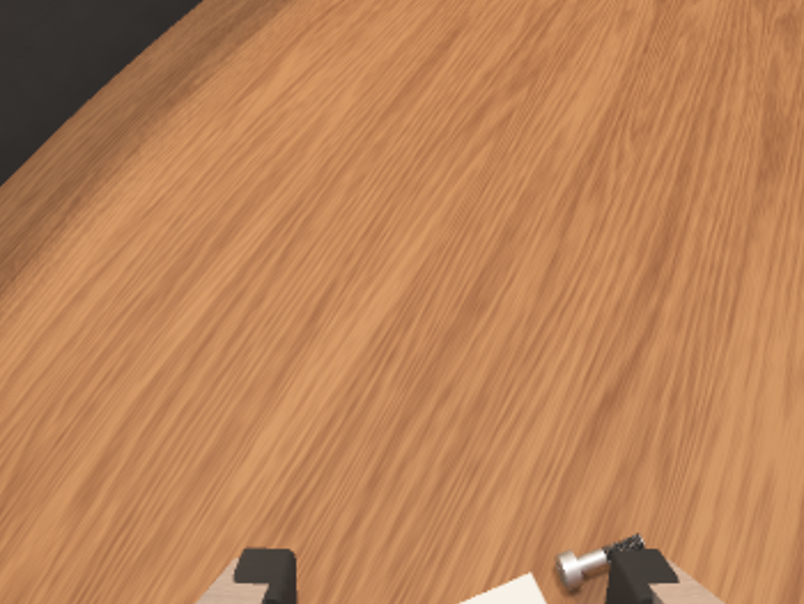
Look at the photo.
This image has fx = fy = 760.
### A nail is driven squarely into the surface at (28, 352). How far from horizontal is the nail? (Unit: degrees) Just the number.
90

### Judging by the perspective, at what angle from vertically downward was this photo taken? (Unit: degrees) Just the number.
43

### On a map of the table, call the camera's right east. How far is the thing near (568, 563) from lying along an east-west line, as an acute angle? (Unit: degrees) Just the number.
16

